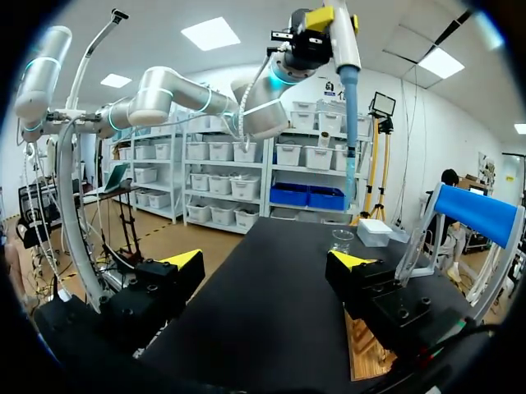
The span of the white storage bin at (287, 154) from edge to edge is 10.1 inches.
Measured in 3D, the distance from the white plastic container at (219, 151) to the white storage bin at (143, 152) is 60.8 inches.
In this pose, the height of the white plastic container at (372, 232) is 2.5 inches.
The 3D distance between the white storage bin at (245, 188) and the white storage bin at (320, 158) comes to 34.2 inches.
